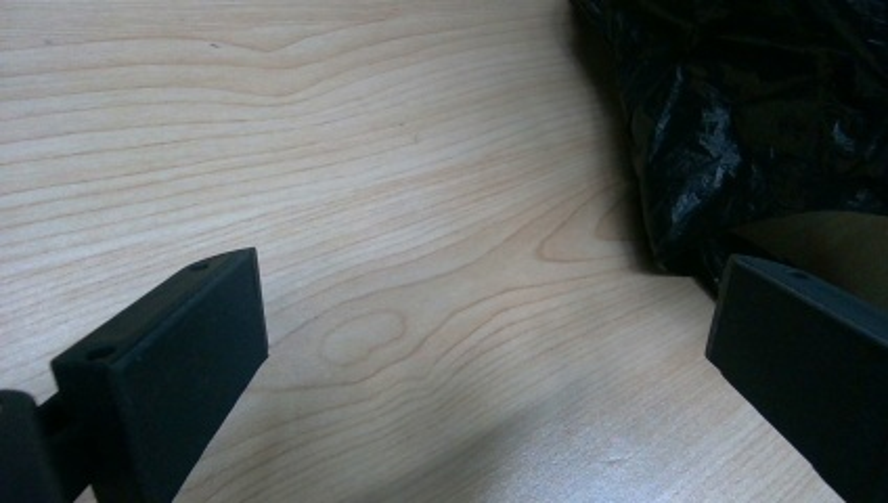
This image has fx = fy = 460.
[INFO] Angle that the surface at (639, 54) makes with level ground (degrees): 78°
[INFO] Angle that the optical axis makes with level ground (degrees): 55°
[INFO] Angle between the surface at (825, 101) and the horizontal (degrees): 71°
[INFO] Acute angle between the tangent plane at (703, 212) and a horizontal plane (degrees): 59°
